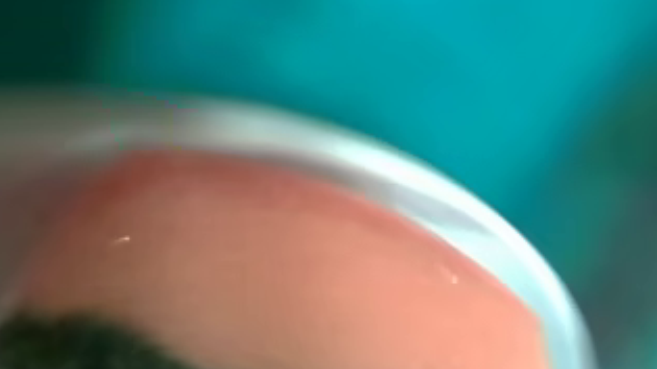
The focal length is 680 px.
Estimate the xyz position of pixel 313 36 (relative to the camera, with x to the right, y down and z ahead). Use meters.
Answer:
(-0.002, -0.018, 0.088)

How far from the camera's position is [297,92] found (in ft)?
0.298

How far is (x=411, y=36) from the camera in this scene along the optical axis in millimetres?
96

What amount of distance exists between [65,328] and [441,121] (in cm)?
6.2

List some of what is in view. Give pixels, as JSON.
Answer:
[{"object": "pink sponge", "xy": [303, 324]}]

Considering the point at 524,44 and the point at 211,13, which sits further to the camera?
the point at 524,44

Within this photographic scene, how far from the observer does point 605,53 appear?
0.116 m

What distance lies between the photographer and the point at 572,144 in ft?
0.401

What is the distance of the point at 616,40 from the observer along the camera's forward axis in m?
0.116

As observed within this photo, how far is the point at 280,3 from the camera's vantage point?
0.084 metres

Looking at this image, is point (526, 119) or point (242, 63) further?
point (526, 119)

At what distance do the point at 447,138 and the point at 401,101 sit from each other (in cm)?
1.2

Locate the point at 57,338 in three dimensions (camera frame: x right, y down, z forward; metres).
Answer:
(-0.036, 0.021, 0.085)

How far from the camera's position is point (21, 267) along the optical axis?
8.4cm

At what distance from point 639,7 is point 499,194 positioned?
0.034 m

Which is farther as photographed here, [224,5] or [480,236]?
[480,236]

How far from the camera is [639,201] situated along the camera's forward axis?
0.139m
